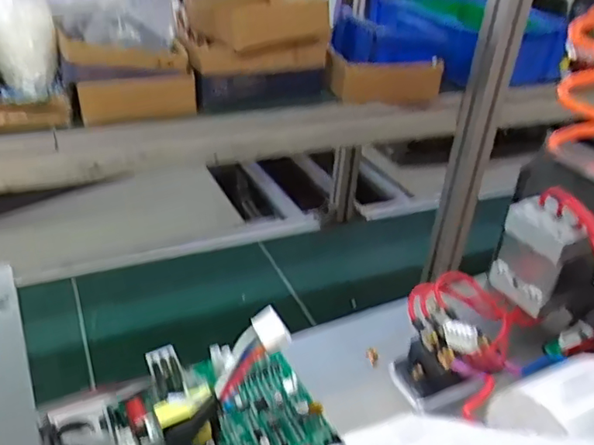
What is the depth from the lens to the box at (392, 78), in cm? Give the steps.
Opposite edges: (326, 72), (440, 86)
Real size across the line of sight ≈ 15.3 cm
Apparent size = √((440 − 326)² + (86 − 72)²) = 115 px
Focal length ≈ 560 px
Depth = focal length × real size / apparent size = 560 × 15.3 / 115 = 74.5 cm
